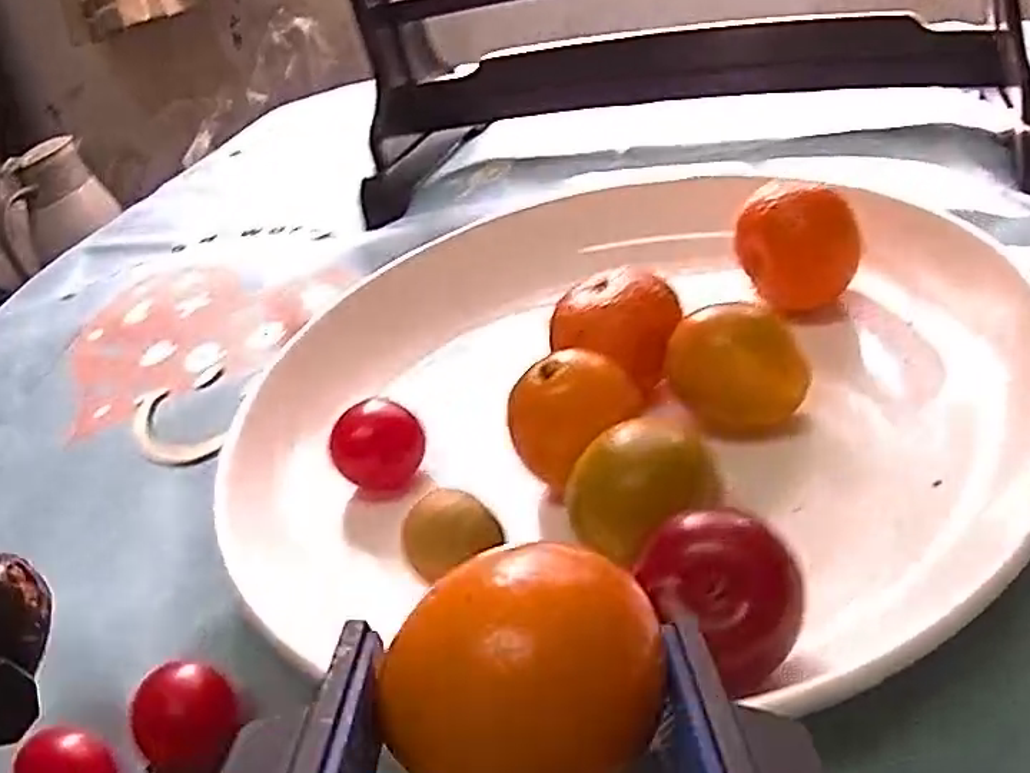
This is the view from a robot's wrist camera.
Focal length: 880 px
[request] For the quickest grab of the white plate at (x=923, y=465), should the gripper parked at the left or right edge of the picture be used? Return JSON.
[reply] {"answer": "right"}
[request] To move the yellow fruit at (x=733, y=362) farther from the middle of the picture, which way would it have to go, right or left? Return JSON.
[reply] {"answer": "right"}
